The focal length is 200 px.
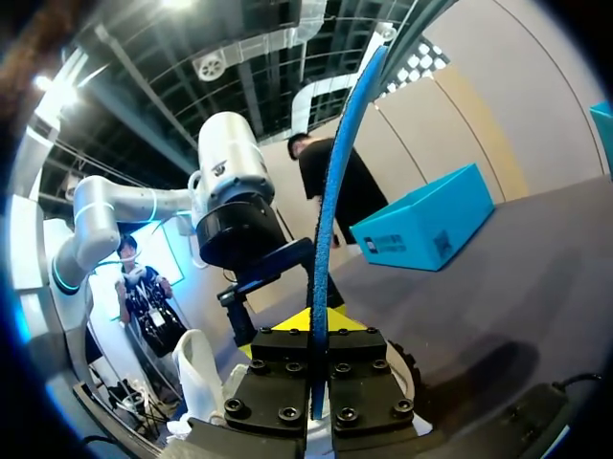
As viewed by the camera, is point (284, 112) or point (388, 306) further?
point (284, 112)

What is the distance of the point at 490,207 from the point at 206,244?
615mm

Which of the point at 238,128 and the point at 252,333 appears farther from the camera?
the point at 238,128

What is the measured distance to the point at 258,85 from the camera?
3923 mm

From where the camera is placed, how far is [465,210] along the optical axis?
37.1cm

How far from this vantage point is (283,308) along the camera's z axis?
715mm

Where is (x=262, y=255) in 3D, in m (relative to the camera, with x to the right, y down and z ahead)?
(-0.059, 0.021, 0.202)

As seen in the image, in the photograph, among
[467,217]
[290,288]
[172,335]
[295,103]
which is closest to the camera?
[467,217]

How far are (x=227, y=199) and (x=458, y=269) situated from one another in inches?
14.88

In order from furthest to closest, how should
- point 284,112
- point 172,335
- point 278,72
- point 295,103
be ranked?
point 284,112 → point 295,103 → point 278,72 → point 172,335

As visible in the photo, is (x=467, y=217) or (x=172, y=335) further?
(x=172, y=335)

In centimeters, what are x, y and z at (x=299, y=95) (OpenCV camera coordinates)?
(-58.0, -388.5, 458.4)

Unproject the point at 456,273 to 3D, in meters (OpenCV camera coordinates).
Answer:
(0.241, 0.067, 0.295)

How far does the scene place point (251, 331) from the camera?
196 mm

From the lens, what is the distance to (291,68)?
3842mm

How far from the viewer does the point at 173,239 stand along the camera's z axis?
5.330 feet

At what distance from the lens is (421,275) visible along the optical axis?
37.3cm

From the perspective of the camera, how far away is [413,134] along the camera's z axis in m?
1.716

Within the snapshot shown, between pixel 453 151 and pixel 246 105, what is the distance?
16.827 feet

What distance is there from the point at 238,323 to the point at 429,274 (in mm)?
347

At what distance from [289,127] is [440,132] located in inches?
201.31

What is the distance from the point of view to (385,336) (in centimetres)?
26.3

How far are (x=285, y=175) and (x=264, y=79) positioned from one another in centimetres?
416.9
